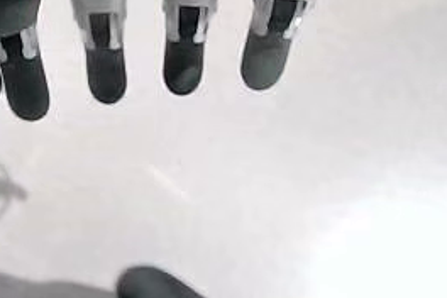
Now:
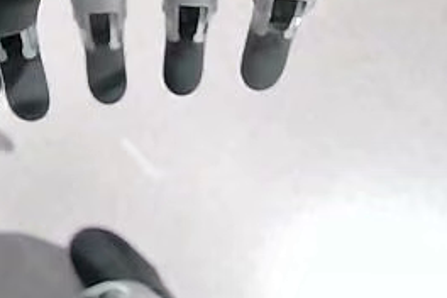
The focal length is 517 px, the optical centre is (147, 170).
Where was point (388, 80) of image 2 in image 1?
[406, 71]
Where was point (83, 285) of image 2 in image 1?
out of view
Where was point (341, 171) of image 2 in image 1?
[376, 169]
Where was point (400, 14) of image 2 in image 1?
[405, 5]
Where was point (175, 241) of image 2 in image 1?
[221, 266]
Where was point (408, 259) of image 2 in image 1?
out of view
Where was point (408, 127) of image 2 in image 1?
[436, 114]
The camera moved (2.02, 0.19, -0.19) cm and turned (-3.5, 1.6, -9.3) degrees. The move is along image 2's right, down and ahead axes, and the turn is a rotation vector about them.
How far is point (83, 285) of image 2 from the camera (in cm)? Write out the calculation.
Match in image 1: out of view, so can't triangulate
Estimated depth ≈ 61.5 cm
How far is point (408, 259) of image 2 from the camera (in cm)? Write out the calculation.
Match in image 1: out of view, so can't triangulate
Estimated depth ≈ 57.3 cm
